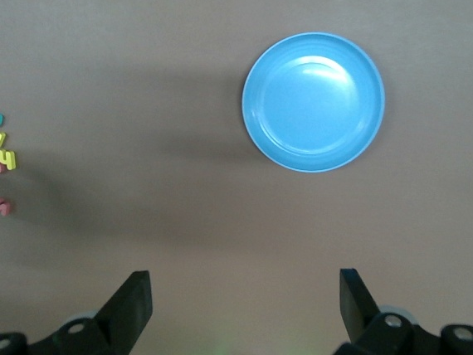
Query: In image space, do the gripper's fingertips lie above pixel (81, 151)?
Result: No.
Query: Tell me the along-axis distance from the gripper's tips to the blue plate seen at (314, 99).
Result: 31.6 cm in the pointing direction.
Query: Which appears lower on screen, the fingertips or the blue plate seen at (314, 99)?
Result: In the frame, the fingertips appear lower than the blue plate seen at (314, 99).
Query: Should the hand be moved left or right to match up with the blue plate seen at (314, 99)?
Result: Pretty sure it's right.
